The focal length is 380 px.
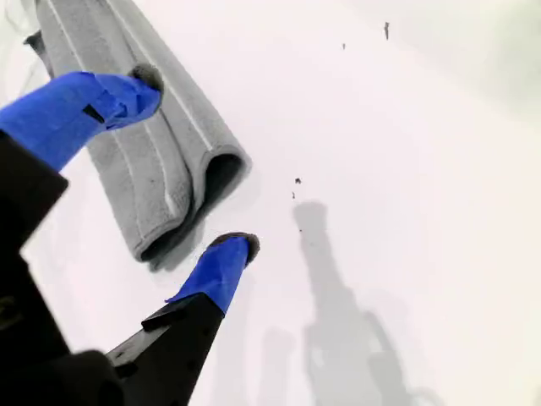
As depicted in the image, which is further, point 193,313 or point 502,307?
point 502,307

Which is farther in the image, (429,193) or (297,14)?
(297,14)

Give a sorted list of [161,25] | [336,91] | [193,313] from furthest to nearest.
[161,25] → [336,91] → [193,313]

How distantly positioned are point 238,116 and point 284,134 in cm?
4.1

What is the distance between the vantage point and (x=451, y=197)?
17.2 centimetres

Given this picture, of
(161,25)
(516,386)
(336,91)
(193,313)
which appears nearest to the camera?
(193,313)

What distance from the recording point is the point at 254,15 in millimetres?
252

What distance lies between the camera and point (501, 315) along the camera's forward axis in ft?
0.517

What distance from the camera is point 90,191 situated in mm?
357

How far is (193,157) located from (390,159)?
0.410 ft

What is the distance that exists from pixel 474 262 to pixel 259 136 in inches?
5.50

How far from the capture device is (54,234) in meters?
0.396

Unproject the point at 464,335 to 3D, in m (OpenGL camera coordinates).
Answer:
(0.082, -0.057, -0.165)

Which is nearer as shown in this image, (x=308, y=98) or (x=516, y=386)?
(x=516, y=386)

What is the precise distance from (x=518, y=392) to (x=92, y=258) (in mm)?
325

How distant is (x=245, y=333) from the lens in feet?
0.760

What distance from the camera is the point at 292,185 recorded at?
22.4cm

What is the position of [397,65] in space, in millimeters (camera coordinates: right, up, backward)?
(61, 68, -190)

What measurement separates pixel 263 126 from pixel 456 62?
112 millimetres

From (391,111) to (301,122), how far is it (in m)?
0.054

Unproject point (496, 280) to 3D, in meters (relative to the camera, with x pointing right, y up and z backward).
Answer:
(0.093, -0.032, -0.160)

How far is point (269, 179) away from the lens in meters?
0.234

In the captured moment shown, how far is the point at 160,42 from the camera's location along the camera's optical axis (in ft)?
1.036
